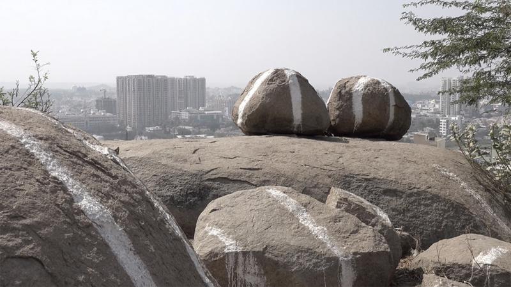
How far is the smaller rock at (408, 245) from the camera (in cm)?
550.8
